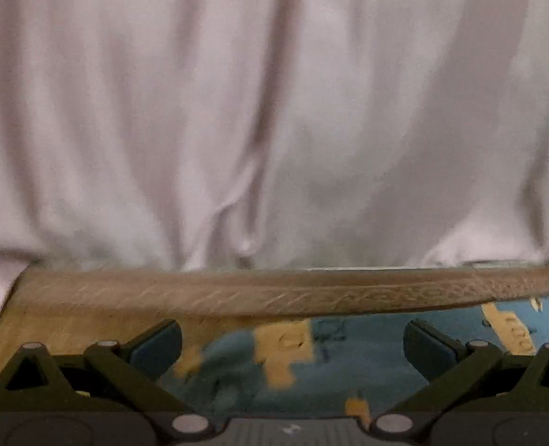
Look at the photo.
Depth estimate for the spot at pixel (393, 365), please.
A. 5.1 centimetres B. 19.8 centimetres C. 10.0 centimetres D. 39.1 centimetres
B
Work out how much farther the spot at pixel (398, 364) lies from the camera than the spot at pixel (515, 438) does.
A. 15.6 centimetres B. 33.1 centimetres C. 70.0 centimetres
A
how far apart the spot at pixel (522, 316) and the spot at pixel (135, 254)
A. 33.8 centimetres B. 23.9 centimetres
A
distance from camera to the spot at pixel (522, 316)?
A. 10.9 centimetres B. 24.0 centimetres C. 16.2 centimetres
B
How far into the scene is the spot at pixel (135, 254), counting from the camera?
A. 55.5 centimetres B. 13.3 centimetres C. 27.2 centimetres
C
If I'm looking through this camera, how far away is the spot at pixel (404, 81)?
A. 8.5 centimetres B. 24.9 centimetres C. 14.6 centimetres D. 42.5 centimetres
B
